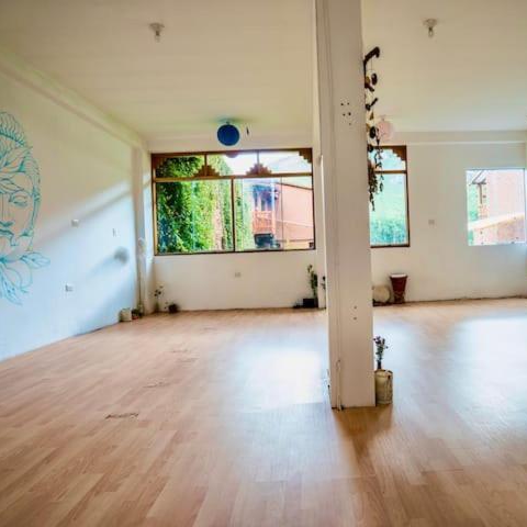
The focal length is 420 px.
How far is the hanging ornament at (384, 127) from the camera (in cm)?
329.7
